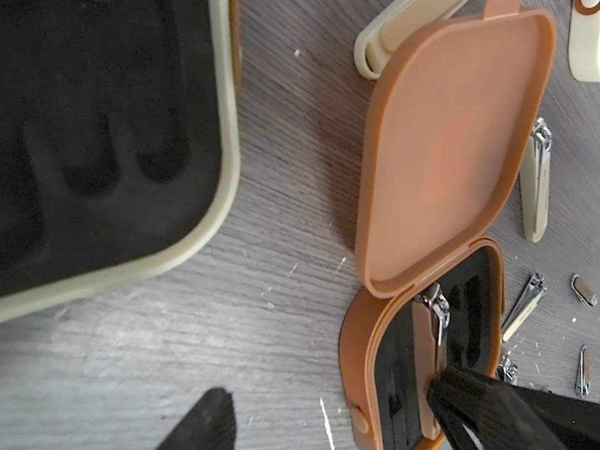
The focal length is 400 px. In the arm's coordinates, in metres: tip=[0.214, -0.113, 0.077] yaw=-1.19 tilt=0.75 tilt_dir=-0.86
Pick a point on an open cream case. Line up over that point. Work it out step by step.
Open cream case: at (224, 23)
Where the gripper would land: (226, 303)
Error right in the image ≈ -0.004 m
Error up in the image ≈ 0.085 m
Image right, in the arm's axes = (cos(yaw), sin(yaw)) = (cos(-1.19), sin(-1.19)) = (0.372, -0.928)
Image up, in the arm's axes = (-sin(yaw), cos(yaw)) = (0.928, 0.372)
Move = error right × image right + error up × image up = -0.004 × (0.372, -0.928) + 0.085 × (0.928, 0.372) = (0.077, 0.035) m
New position = tip + move = (0.214, -0.113) + (0.077, 0.035) = (0.291, -0.078) m
Length of the move = √(0.077² + 0.035²) = 0.085 m
Lined up before the move (within 0.02 m)? 0.085 ≥ 0.02, so no
